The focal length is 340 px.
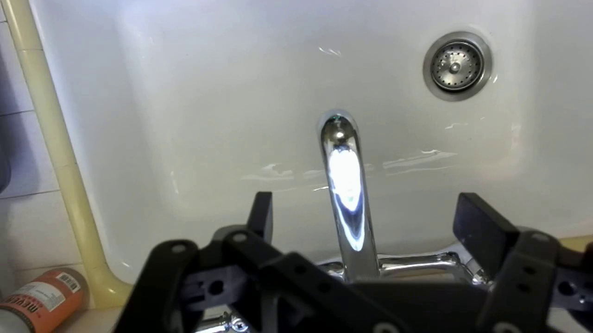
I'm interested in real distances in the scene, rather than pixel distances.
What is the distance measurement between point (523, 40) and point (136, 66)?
0.632m

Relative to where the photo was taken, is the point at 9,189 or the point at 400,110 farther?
the point at 400,110

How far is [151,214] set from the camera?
23.22 inches

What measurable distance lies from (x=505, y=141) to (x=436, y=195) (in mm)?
146

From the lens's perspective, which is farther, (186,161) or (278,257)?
(186,161)

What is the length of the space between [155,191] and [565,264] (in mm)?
604

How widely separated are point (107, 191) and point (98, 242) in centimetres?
7.5

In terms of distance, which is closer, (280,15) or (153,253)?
(153,253)

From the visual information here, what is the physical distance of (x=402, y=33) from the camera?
0.551 m

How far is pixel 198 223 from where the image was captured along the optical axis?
2.039 ft

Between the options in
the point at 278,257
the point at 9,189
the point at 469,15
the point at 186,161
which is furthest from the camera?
the point at 186,161

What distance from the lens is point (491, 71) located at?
557 mm

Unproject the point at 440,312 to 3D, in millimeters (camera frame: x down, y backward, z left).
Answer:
(36, -84, -35)

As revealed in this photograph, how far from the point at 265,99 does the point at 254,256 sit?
50.7 centimetres

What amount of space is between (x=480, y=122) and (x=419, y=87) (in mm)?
118

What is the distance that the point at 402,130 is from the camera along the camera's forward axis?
1.919ft

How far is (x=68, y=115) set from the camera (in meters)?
0.470

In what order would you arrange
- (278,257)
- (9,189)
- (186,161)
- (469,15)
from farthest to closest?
(186,161), (469,15), (9,189), (278,257)

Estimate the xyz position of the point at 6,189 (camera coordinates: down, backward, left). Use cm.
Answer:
(2.9, -46.3, 39.9)

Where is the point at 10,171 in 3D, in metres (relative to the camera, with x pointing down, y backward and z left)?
(0.004, -0.440, 0.374)

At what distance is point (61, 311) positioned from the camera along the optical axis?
0.436m

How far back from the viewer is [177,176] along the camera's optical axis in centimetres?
62.3

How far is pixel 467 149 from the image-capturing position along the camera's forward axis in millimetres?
583
